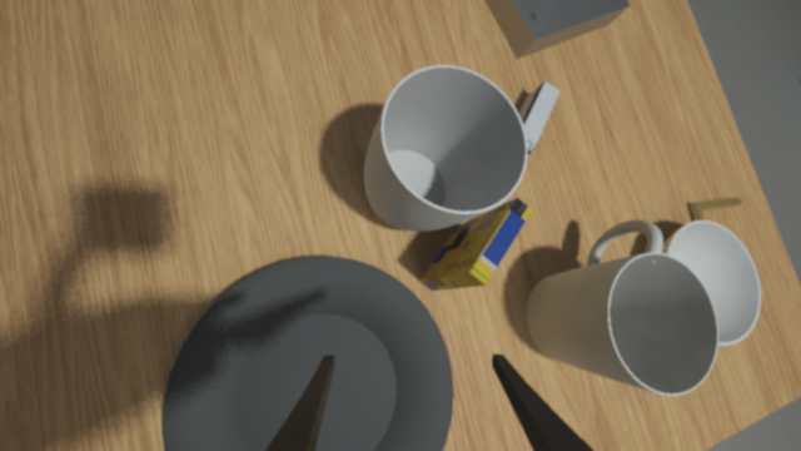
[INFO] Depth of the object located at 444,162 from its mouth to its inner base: 106 mm
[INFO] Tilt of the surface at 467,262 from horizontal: 90 deg
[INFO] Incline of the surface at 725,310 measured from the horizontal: 52 deg
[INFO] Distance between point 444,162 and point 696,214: 290 mm
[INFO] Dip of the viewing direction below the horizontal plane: 71 deg
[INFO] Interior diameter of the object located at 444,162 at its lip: 91 mm
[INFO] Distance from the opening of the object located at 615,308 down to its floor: 95 mm
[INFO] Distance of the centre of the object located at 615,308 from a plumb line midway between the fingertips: 198 mm
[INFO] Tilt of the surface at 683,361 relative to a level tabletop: 87 deg
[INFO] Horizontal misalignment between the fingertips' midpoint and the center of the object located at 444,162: 126 mm
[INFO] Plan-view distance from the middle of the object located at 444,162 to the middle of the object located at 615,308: 184 mm
